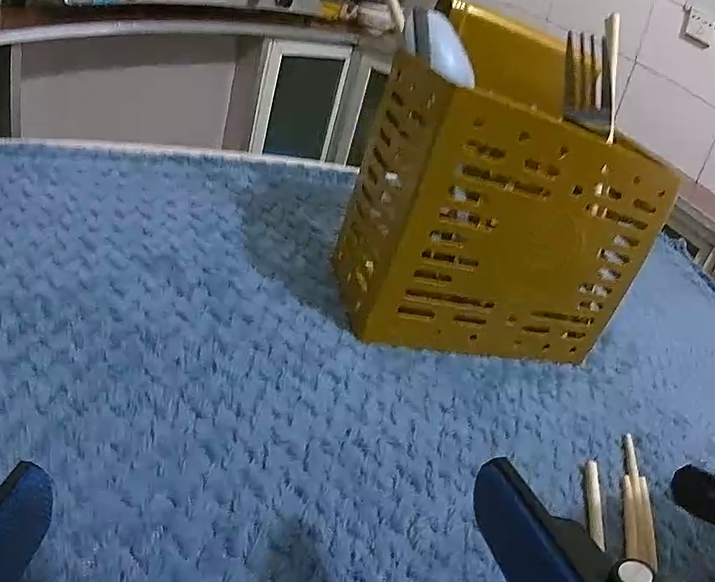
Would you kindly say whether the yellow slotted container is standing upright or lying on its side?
The container is standing upright.
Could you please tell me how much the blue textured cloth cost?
Sorry, I can't tell its price.
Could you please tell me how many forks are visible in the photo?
There is one fork visible.
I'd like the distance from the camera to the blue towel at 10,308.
Roughly 190 mm.
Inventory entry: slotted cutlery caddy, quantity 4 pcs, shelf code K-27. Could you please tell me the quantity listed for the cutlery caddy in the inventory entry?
4 pcs
